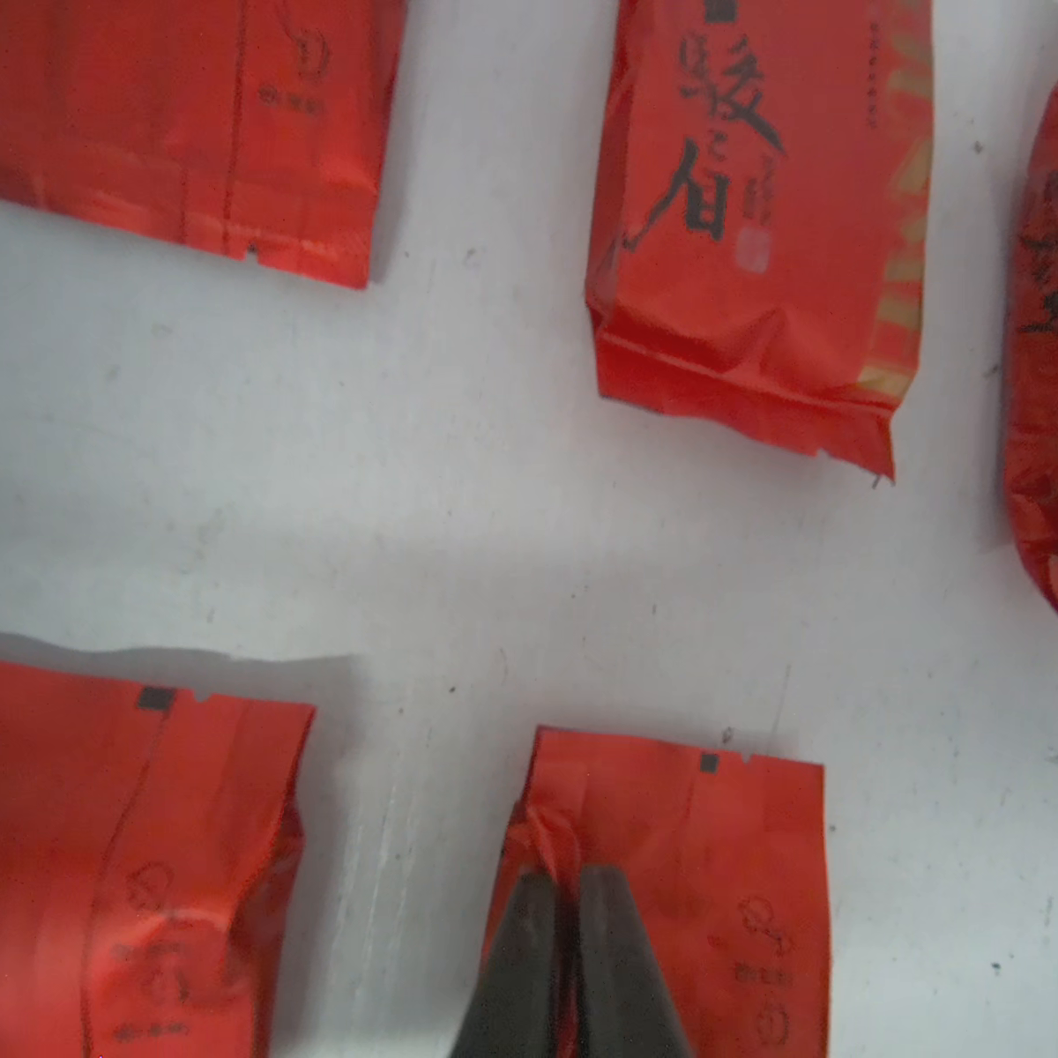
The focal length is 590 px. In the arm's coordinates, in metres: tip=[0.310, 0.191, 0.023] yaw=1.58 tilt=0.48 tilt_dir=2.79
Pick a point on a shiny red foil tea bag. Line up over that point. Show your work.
Shiny red foil tea bag: pixel (697, 870)
Going straight down, the gripper lands at: (538, 884)
Offset right in the image: about 0.024 m
Offset up in the image: about 0.004 m
Image right, in the arm's axes = (cos(yaw), sin(yaw)) = (cos(1.58), sin(1.58)) = (-0.009, 1.000)
Image up, in the arm's axes = (-sin(yaw), cos(yaw)) = (-1.000, -0.009)
Move = offset right * image right + offset up * image up = 0.024 * (-0.009, 1.000) + 0.004 * (-1.000, -0.009) = (-0.004, 0.024) m
Target = tip + move = (0.310, 0.191) + (-0.004, 0.024) = (0.306, 0.215) m
Distance to move = sqrt((-0.004)^2 + 0.024^2) = 0.024 m
Lined up before moving (within 0.02 m)? 0.024 >= 0.02, so no
